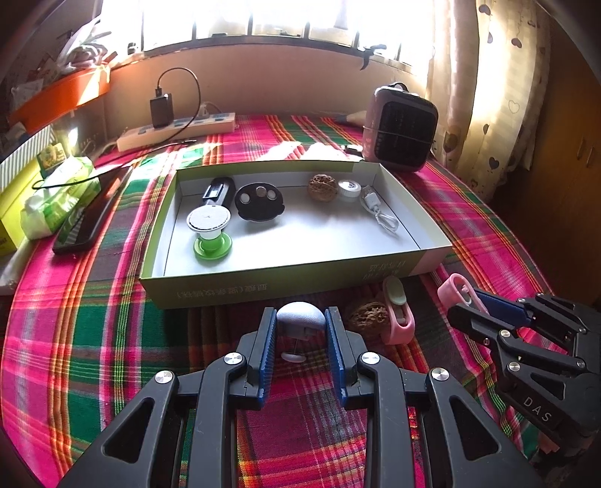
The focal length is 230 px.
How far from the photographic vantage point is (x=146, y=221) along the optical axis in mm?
205

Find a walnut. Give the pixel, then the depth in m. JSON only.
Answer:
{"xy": [366, 315], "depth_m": 0.138}

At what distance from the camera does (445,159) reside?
44.7 centimetres

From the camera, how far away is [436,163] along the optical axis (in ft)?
1.413

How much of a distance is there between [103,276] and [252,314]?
0.145 metres

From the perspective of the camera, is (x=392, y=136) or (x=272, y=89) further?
(x=272, y=89)

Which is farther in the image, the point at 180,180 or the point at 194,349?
the point at 180,180

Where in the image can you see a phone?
(90, 214)

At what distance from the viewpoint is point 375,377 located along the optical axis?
68 mm

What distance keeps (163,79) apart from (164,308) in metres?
0.572

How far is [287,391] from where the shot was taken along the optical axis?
0.121 metres

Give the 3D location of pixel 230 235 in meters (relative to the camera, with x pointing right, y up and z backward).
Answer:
(-0.062, 0.017, -0.198)

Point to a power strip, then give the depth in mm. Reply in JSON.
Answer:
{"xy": [175, 126], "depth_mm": 347}

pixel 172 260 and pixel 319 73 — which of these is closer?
pixel 172 260

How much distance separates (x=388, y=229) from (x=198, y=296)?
0.187 m

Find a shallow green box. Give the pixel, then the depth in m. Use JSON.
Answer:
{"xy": [263, 289], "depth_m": 0.147}

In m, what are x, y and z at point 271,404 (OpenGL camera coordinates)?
(-0.017, -0.087, -0.114)

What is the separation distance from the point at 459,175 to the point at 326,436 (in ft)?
3.219

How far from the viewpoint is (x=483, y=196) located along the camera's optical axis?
0.721 meters

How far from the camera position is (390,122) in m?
0.278

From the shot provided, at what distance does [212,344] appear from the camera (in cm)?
13.5

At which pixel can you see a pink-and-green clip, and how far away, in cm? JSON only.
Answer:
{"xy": [398, 311], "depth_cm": 14.7}
